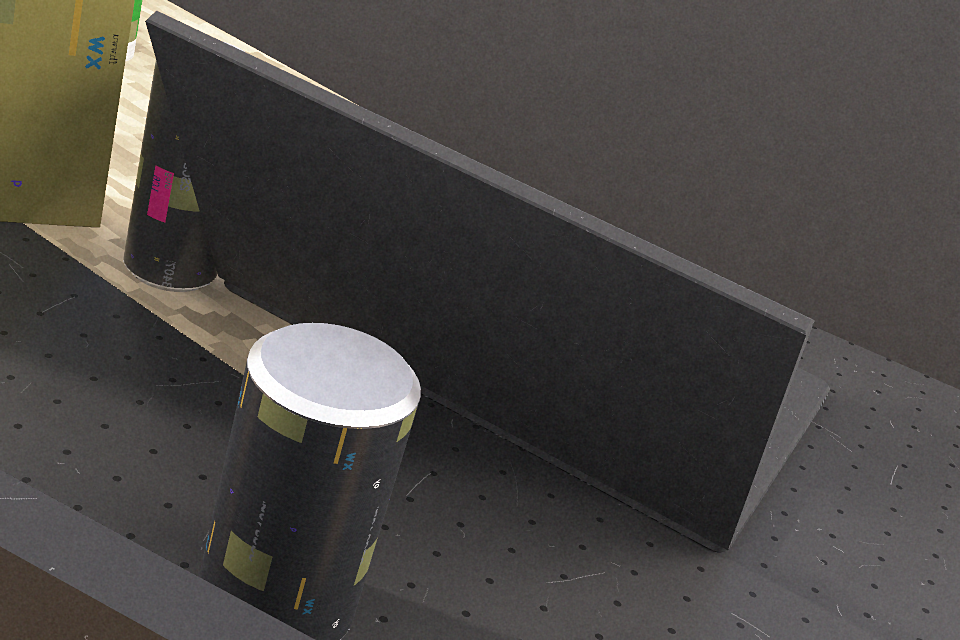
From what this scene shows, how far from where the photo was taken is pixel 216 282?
770 millimetres

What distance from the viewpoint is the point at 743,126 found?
1254 mm

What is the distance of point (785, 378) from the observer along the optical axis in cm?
53.2

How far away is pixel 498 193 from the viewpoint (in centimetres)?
54.6

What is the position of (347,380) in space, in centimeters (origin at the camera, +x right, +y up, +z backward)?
(-4.9, -2.2, -49.2)

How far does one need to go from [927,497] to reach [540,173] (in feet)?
2.15

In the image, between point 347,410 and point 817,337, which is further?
point 817,337

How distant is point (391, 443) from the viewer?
491 mm

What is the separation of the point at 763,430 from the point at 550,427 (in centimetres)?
13.6

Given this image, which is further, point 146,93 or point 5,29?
point 146,93

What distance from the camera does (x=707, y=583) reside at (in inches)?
25.66

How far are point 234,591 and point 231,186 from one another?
233 millimetres

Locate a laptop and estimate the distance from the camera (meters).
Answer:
(493,292), 0.607 meters

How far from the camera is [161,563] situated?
11.66 inches

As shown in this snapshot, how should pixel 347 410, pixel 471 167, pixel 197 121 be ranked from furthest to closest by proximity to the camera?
1. pixel 197 121
2. pixel 471 167
3. pixel 347 410

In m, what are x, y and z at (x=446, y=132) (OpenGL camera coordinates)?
(-0.034, 0.193, -1.376)

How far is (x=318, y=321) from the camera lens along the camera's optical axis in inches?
28.86

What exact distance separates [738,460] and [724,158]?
717mm
